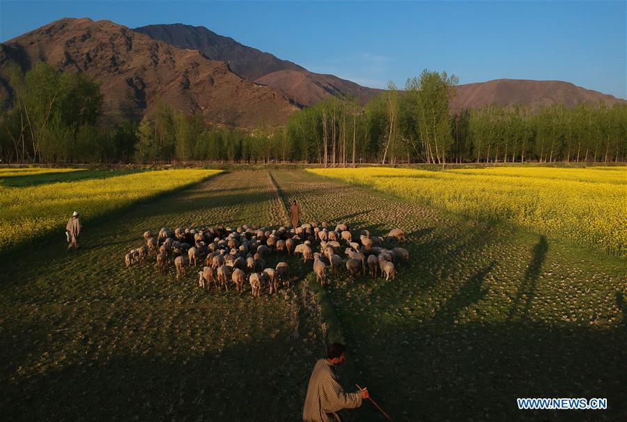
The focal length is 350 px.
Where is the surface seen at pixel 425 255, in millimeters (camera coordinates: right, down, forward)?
(3886, 1538, 12141)

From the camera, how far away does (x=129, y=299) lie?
28.5 ft

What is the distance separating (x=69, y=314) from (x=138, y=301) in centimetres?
141

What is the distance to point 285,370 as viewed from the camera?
5770mm

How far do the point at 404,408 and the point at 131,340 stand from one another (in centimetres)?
515

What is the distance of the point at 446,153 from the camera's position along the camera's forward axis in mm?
77250

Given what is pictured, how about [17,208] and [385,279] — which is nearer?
[385,279]

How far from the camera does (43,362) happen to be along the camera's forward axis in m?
6.07

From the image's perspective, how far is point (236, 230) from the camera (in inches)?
558

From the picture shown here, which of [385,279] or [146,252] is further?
[146,252]

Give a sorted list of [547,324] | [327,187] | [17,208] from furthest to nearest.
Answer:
1. [327,187]
2. [17,208]
3. [547,324]

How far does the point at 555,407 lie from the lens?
16.3ft

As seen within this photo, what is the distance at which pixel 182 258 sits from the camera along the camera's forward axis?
10.6 metres

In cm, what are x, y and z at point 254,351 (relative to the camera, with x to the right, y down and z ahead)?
(-107, 255, 636)

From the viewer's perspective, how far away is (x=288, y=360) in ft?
19.9

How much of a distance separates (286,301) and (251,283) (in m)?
1.07

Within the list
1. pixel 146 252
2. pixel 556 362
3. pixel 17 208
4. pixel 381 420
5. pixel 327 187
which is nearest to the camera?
pixel 381 420

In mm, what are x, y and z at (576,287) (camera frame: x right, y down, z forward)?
(6776, 1965, 9000)

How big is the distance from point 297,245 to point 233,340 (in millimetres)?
5813

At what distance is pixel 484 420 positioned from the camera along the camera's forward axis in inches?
183

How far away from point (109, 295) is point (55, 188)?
2866 cm

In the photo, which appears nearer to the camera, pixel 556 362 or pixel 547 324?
pixel 556 362

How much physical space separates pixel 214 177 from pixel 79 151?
39.3 m
